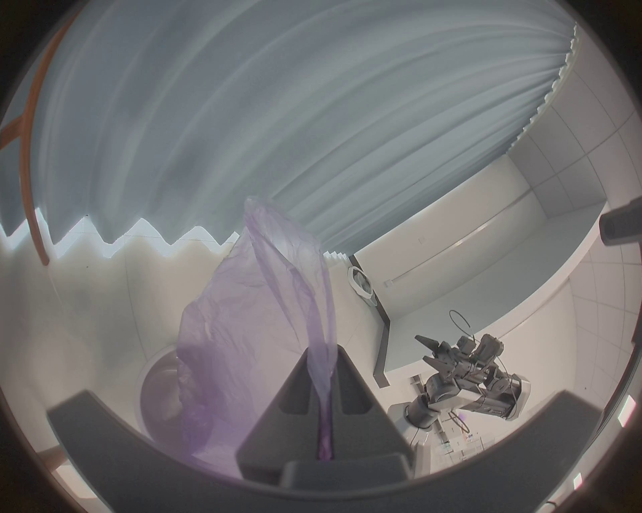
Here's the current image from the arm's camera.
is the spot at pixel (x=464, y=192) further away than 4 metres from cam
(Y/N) N
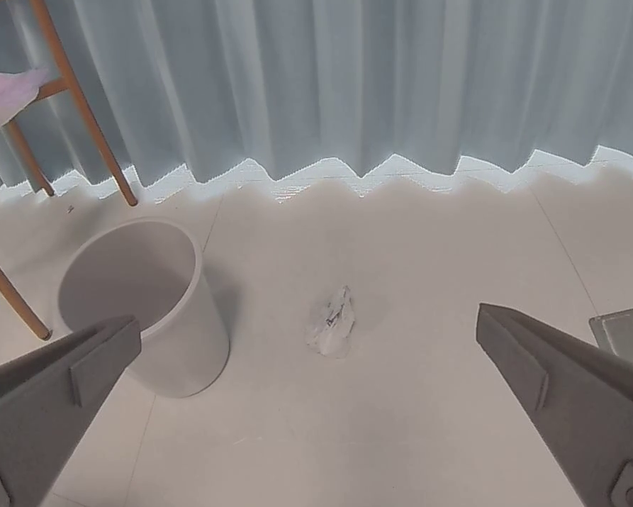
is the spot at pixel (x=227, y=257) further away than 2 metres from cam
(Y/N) N
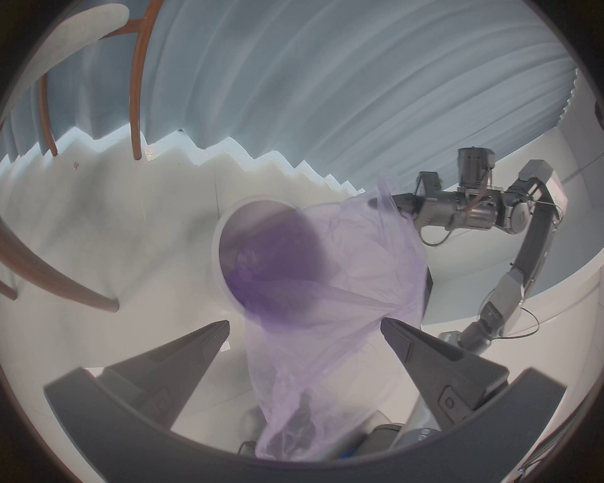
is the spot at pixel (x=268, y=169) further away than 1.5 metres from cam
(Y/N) N
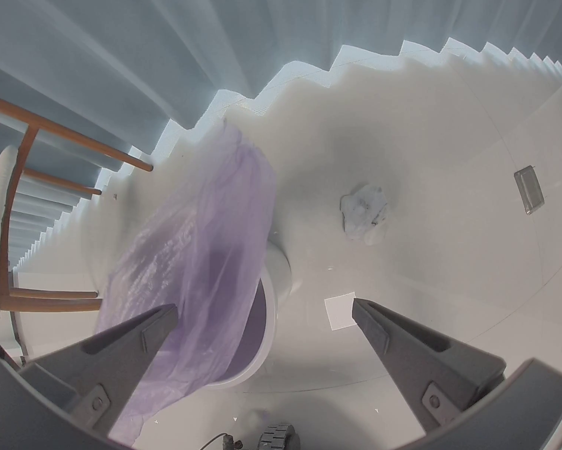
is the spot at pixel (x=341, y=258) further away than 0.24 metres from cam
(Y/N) Y
